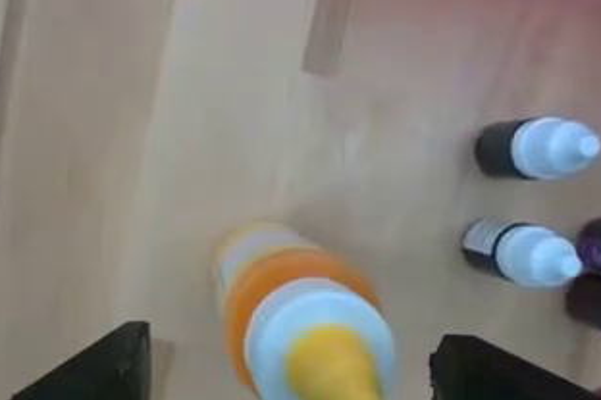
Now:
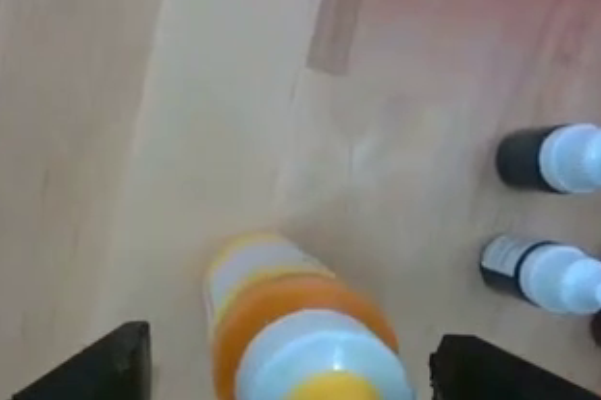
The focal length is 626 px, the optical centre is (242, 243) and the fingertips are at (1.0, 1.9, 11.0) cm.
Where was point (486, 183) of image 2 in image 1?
[466, 171]
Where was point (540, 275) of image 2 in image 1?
[513, 253]
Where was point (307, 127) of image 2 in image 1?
[302, 125]
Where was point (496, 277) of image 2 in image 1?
[475, 256]
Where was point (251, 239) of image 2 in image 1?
[254, 228]
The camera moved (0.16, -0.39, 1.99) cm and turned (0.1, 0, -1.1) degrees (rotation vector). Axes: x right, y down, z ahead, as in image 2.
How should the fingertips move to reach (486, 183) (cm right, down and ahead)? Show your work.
In image 1: (466, 171)
Lens distortion: small
Corrected for the turn = (466, 171) rotated by (-0.1, 0, 1.1) degrees = (467, 176)
Disparity in x = 467 - 486 = -19 px
Pixels from centre = 467 - 242 = 225 px
Depth = (focal length * move right - pixels from centre * move ahead) / disparity = (626 * 0.16 - 225 * 1.99) / (-19) = (100.16 - 447.75) / (-19) = -347.59 / (-19) = 18.3 cm
Right of the camera = (x - centre x) * depth / focal length = (486 - 242) * 18.3 / 626 = 7.1 cm
Down from the camera = (y - centre y) * depth / focal length = (183 - 243) * 18.3 / 626 = -1.8 cm
From the fingertips = (right, down, depth) - fingertips = (7.1, -1.8, 18.3) - (1.0, 1.9, 11.0) = (6.1, -3.7, 7.3) cm
Between the fingers? no
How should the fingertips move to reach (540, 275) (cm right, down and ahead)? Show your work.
In image 1: (513, 253)
Lens distortion: small
Corrected for the turn = (513, 253) rotated by (-0.1, 0, 1.1) degrees = (513, 259)
Disparity in x = 513 - 540 = -27 px
Pixels from centre = 513 - 242 = 271 px
Depth = (focal length * move right - pixels from centre * move ahead) / disparity = (626 * 0.16 - 271 * 1.99) / (-27) = (100.16 - 539.29) / (-27) = -439.13 / (-27) = 16.3 cm
Right of the camera = (x - centre x) * depth / focal length = (540 - 242) * 16.3 / 626 = 7.8 cm
Down from the camera = (y - centre y) * depth / focal length = (275 - 243) * 16.3 / 626 = 0.8 cm
From the fingertips = (right, down, depth) - fingertips = (7.8, 0.8, 16.3) - (1.0, 1.9, 11.0) = (6.8, -1.1, 5.3) cm
Between the fingers? no
